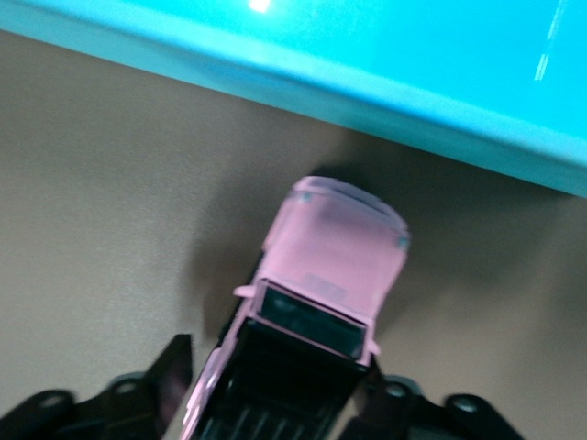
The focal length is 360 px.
Prompt: What depth does the camera see the point at (38,25) at, in centimetres? Answer in JSON.
Response: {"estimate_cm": 10.7}

Prompt: Which is farther away in this picture, the point at (431,181) or the point at (276,50)? Answer in JSON.
Response: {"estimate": "point at (431,181)"}

Prompt: Please tell me the depth of the point at (343,89) as seen from the camera. [centimetres] Answer in JSON.
Response: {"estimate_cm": 8.1}

Prompt: From this vantage point, how far off is the point at (411,289), in centimetres? Answer in JSON.
Response: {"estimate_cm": 16.4}

Prompt: What's the straight distance from the point at (415,296) over to the point at (343,89), in centimetres? Answer in JSON.
Response: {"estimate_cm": 11.5}

Prompt: distance camera the point at (415,296)
[centimetres] Answer in JSON.
Response: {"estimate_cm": 16.4}

Prompt: depth from camera for the point at (36,87)
[centimetres] Answer in JSON.
Response: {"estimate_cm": 14.9}

Prompt: Let me check the distance from the point at (36,87) to the point at (276,50). [centimetres] Answer in JSON.
Response: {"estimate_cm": 12.8}

